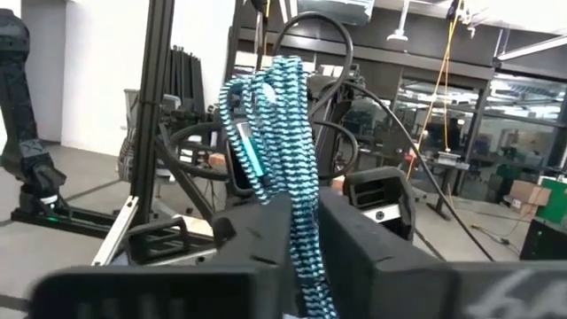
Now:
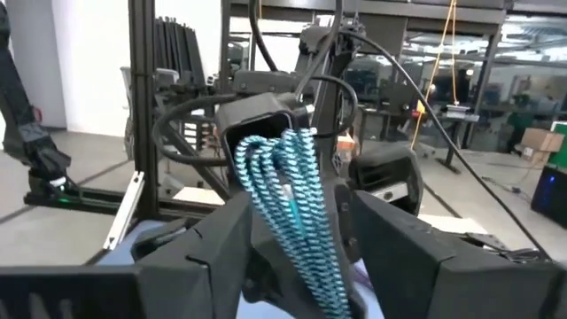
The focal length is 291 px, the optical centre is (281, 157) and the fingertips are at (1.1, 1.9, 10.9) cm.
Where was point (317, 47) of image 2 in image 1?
[320, 94]
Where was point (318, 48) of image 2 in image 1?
[321, 95]
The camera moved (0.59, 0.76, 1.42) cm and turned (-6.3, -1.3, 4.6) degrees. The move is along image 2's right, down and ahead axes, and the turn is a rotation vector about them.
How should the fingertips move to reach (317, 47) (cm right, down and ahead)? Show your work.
In image 1: (320, 94)
Lens distortion: small
Without the rotation = (320, 94) rotated by (6.3, 1.3, -4.6) degrees = (321, 56)
Parallax in y = 56 - 47 = 9 px, too small to triangulate
Estimated depth ≈ 32.4 cm
Right of the camera = (x - centre x) × depth / focal length = (317 - 281) × 32.4 / 291 = 4.0 cm
Down from the camera = (y - centre y) × depth / focal length = (47 - 157) × 32.4 / 291 = -12.2 cm
From the fingertips = (right, down, depth) - fingertips = (4.0, -12.2, 32.4) - (1.1, 1.9, 10.9) = (2.9, -14.1, 21.5) cm
If I closed now, would that point be between the fingertips? no
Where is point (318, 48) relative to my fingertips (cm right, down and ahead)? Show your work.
In image 1: (321, 95)
Lens distortion: small
Without the rotation = (321, 95) rotated by (6.3, 1.3, -4.6) degrees = (322, 57)
Parallax in y = 57 - 48 = 9 px, too small to triangulate
Estimated depth ≈ 32.4 cm
Right of the camera = (x - centre x) × depth / focal length = (318 - 281) × 32.4 / 291 = 4.1 cm
Down from the camera = (y - centre y) × depth / focal length = (48 - 157) × 32.4 / 291 = -12.1 cm
From the fingertips = (right, down, depth) - fingertips = (4.1, -12.1, 32.4) - (1.1, 1.9, 10.9) = (3.0, -14.0, 21.5) cm
If I closed now, would that point be between the fingertips? no
